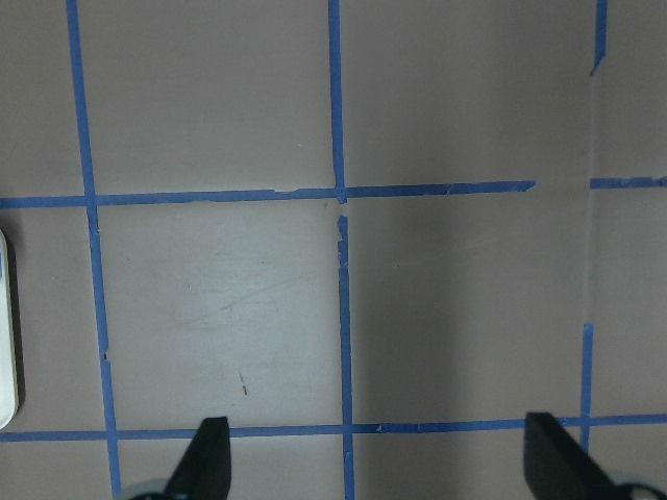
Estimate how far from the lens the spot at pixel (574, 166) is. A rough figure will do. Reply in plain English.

I'd estimate 0.46 m.

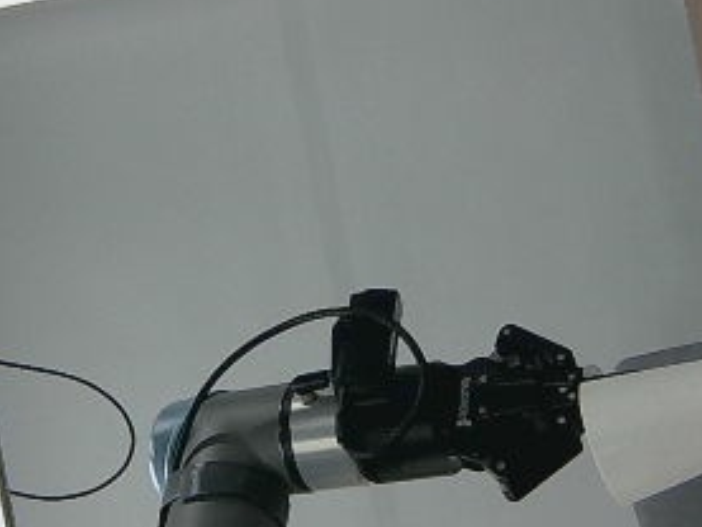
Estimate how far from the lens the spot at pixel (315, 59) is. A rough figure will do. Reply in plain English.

I'd estimate 2.61 m.

